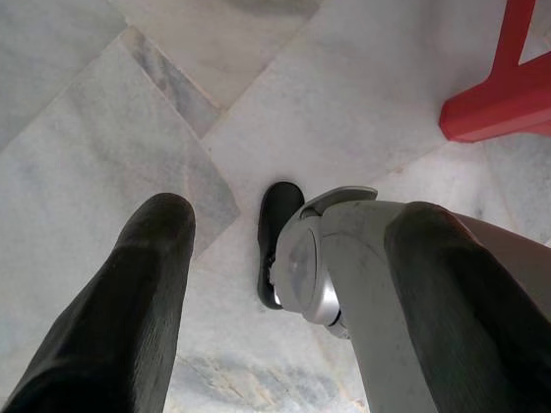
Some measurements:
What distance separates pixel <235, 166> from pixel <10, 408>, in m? 0.586
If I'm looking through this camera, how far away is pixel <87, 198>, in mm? 616
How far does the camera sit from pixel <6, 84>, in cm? 59.6
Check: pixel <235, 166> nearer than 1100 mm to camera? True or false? True
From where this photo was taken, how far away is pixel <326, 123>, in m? 0.639
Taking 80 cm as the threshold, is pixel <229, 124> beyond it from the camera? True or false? False
